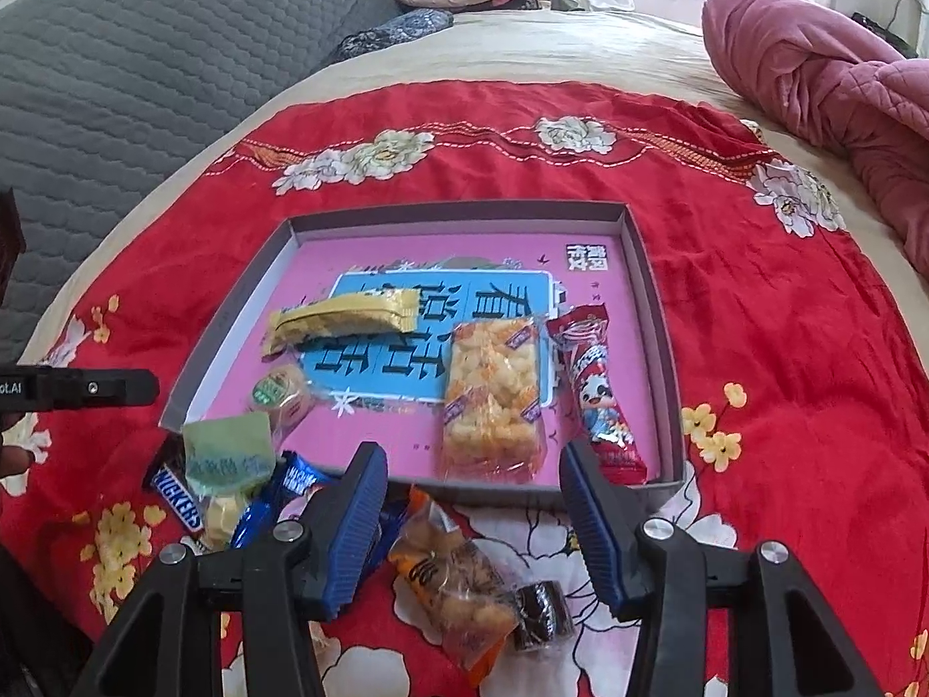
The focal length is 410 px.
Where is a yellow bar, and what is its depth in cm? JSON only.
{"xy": [341, 322], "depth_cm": 25.5}
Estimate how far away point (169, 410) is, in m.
0.212
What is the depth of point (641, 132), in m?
0.415
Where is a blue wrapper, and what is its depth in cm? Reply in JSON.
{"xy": [294, 482], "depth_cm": 16.4}
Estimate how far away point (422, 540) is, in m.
0.147
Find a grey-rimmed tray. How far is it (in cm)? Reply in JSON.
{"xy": [649, 305], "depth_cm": 24.0}
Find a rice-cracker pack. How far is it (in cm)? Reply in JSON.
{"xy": [495, 399], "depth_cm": 19.7}
